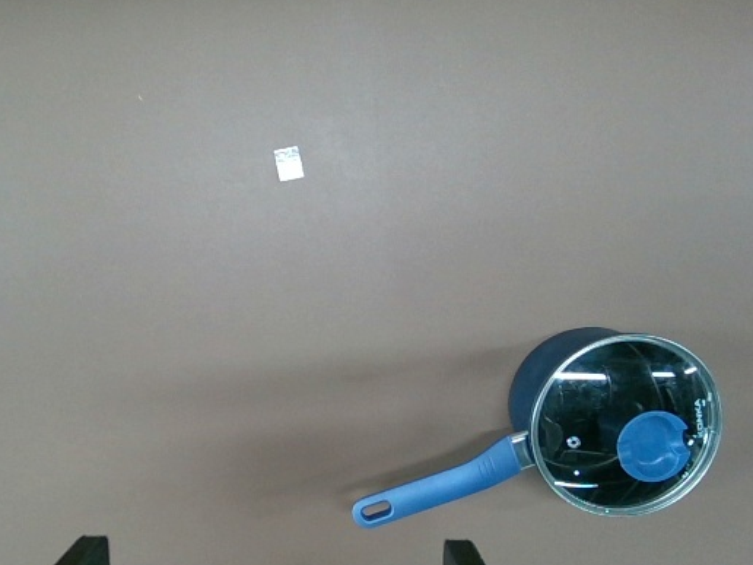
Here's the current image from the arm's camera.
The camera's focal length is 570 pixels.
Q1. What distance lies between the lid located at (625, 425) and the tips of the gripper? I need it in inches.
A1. 17.0

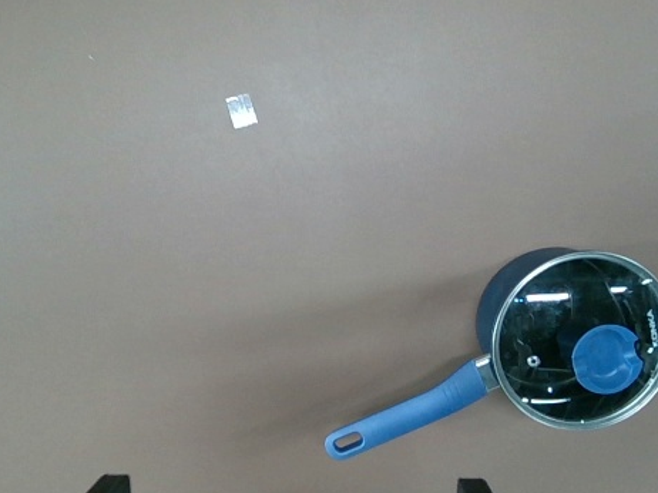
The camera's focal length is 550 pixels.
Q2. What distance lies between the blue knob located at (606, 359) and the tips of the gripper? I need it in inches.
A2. 15.1

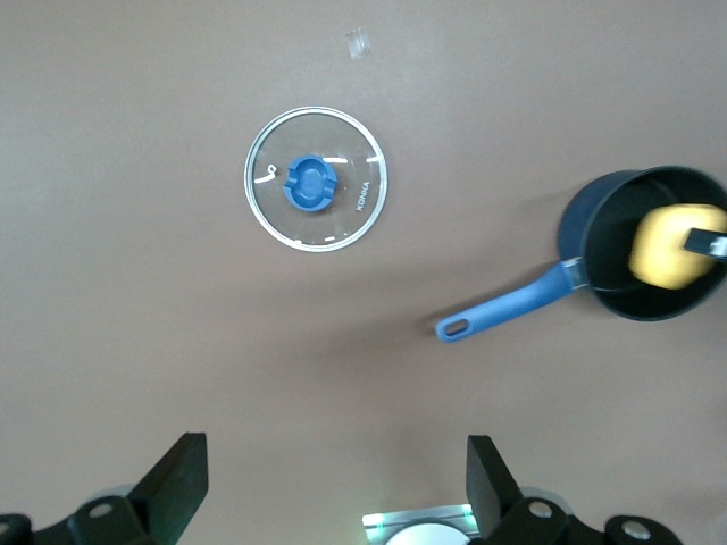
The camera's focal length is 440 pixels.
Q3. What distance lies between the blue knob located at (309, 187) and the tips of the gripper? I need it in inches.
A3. 14.5

